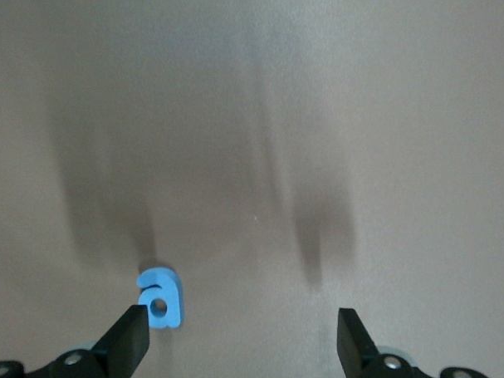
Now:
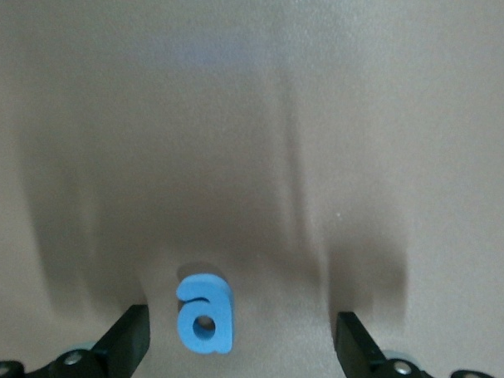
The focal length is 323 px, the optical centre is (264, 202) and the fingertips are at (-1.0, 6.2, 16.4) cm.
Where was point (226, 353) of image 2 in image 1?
[177, 327]
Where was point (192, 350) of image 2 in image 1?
[151, 326]
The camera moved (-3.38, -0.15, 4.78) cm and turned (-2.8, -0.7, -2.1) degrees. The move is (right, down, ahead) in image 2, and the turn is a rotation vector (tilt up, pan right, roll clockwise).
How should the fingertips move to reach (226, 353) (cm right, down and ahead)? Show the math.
In image 1: (177, 327)
Lens distortion: small
With the camera's turn undone = (177, 327) rotated by (2.8, 0.7, 2.1) degrees = (179, 306)
Parallax in x = 179 - 226 = -47 px
Pixels from centre = 179 - 264 = -85 px
Depth = (focal length * move right - pixels from centre * move ahead) / parallax = (323 * (-3.38) - (-85) * 4.78) / (-47) = (-1091.74 - (-406.3)) / (-47) = -685.44 / (-47) = 14.6 cm
Right of the camera = (x - centre x) * depth / focal length = (226 - 264) * 14.6 / 323 = -1.7 cm
Down from the camera = (y - centre y) * depth / focal length = (353 - 202) * 14.6 / 323 = 6.8 cm
Offset = (right, down, depth) - fingertips = (-1.7, 6.8, 14.6) - (-1.0, 6.2, 16.4) = (-0.7, 0.6, -1.8) cm
Would closing now pinch that exact spot? yes
